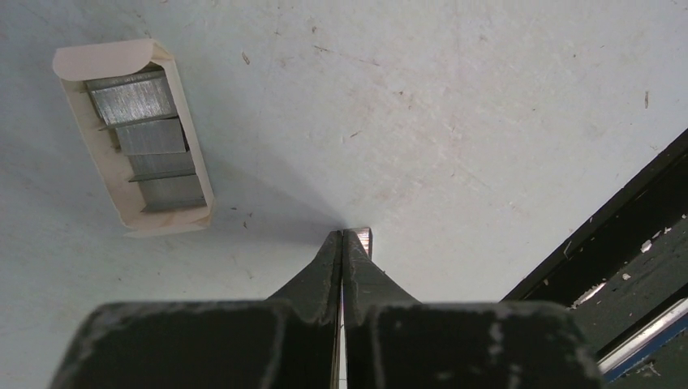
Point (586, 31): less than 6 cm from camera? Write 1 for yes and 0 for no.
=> 0
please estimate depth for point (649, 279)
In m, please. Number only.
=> 0.175
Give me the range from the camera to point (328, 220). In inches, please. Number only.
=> 5.8
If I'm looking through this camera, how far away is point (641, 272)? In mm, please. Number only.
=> 172
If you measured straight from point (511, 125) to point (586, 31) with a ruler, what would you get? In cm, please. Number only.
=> 4.0
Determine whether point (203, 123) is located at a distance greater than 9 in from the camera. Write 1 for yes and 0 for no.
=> 0
